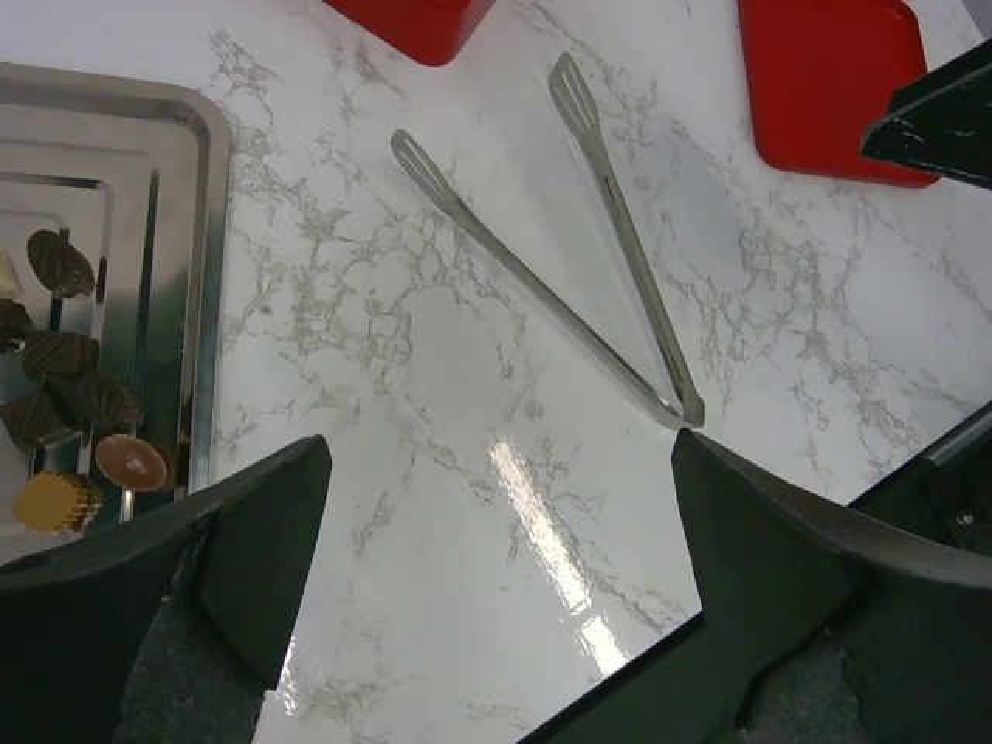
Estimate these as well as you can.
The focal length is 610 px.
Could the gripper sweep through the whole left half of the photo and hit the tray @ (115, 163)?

yes

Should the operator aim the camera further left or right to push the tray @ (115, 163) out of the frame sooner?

right

